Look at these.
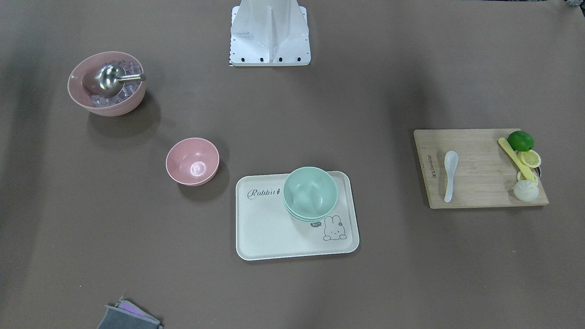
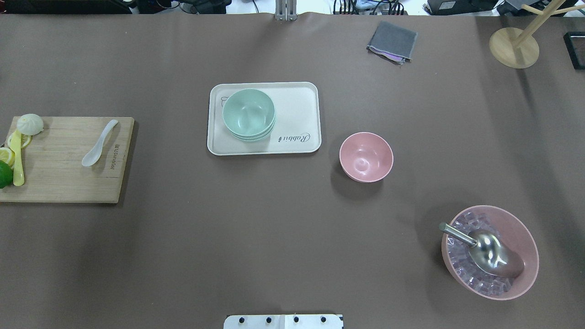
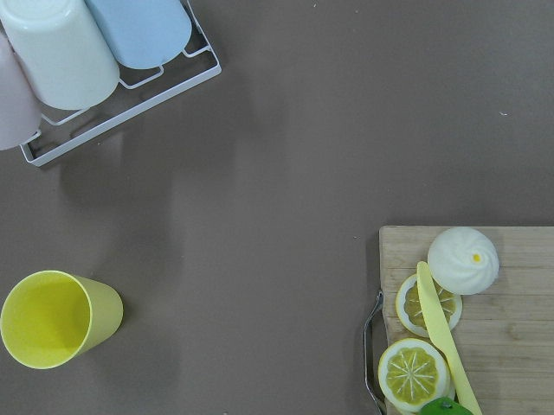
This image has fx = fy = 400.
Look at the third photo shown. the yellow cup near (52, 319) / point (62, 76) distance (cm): 21.7
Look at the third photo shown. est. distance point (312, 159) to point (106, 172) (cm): 21.7
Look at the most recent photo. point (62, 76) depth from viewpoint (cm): 31.7
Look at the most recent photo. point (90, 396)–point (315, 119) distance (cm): 35.2
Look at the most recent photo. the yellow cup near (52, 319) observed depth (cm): 37.1
